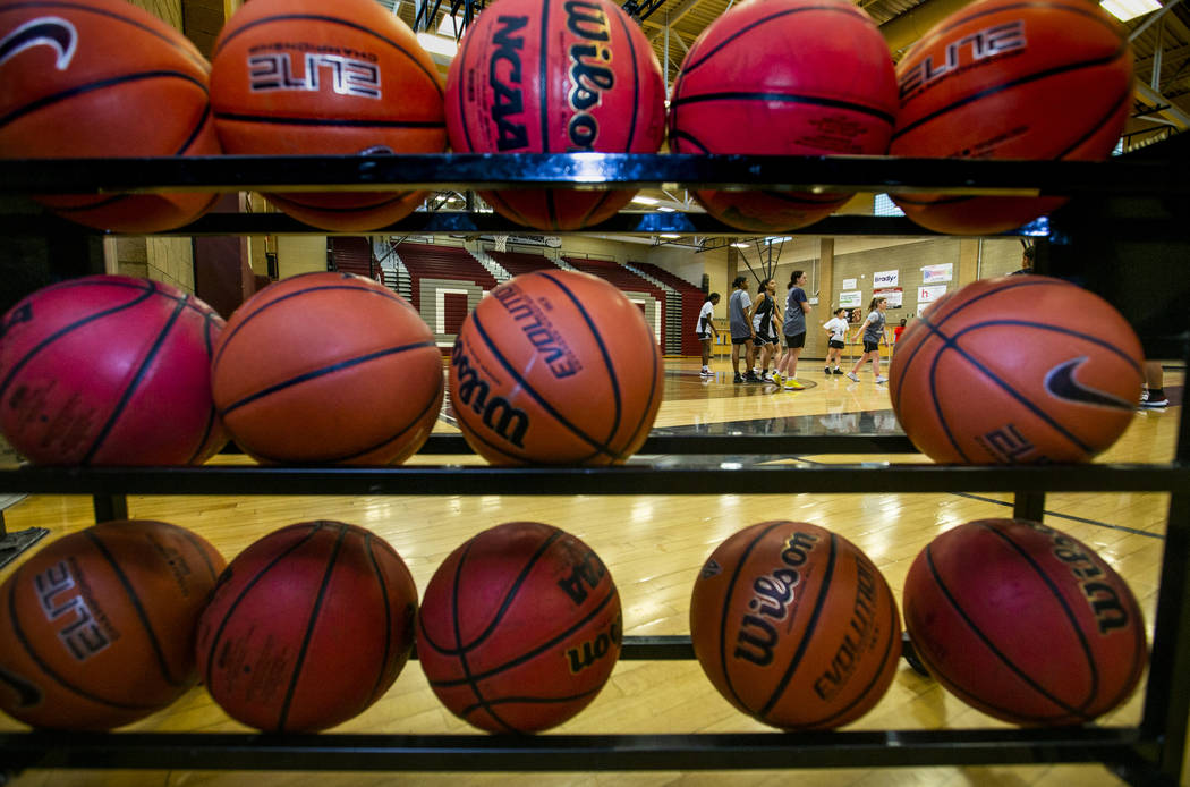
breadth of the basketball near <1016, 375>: 240 millimetres
